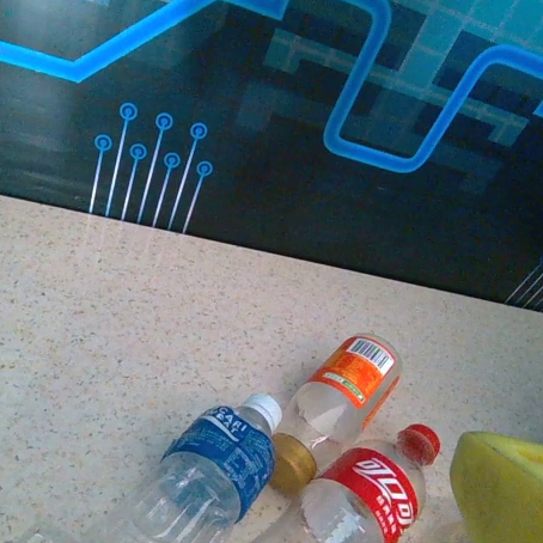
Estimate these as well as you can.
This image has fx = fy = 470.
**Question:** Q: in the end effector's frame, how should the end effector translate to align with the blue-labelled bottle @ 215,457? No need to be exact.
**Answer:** 3 millimetres left; 143 millimetres down.

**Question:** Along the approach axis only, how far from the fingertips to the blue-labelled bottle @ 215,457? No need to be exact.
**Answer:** 129 millimetres.

